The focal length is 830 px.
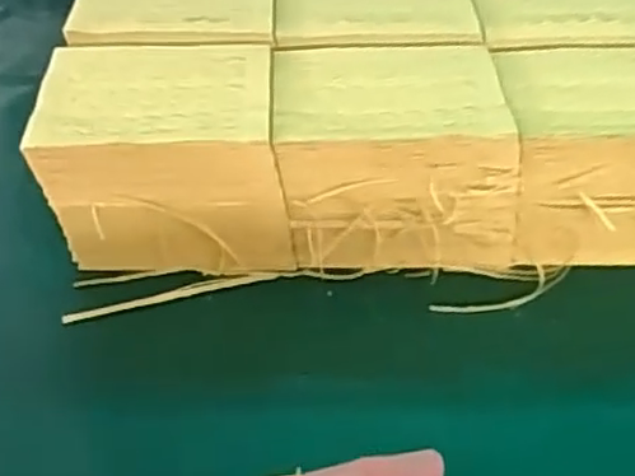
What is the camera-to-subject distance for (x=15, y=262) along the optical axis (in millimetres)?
608

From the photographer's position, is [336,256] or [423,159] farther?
[336,256]

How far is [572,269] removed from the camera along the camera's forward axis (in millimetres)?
614

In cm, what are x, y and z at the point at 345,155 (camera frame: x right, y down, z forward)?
(1.8, -5.4, 54.5)

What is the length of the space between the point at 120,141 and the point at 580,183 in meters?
0.31

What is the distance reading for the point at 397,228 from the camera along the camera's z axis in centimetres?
58.8

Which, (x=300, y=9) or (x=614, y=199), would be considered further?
(x=300, y=9)

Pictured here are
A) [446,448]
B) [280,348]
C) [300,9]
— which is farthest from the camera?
[300,9]

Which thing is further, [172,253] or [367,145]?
[172,253]

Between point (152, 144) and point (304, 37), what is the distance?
172 millimetres

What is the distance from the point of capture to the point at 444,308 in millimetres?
587

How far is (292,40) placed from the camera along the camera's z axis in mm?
634

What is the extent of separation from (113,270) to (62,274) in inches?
1.42

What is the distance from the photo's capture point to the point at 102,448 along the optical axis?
0.51m

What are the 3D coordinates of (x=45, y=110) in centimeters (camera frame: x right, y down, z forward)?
(-18.4, -8.6, 55.5)

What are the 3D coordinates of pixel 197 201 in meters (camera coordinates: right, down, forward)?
(-0.082, -0.025, 0.564)

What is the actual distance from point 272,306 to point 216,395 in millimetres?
80

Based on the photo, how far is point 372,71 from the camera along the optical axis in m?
0.60

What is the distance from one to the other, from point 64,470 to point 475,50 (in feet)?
1.34

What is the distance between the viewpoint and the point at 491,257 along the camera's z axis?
23.93 inches

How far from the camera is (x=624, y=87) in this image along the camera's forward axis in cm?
59.4

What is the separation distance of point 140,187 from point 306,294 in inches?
5.50

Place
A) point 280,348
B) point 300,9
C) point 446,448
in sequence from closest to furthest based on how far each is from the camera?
point 446,448 → point 280,348 → point 300,9
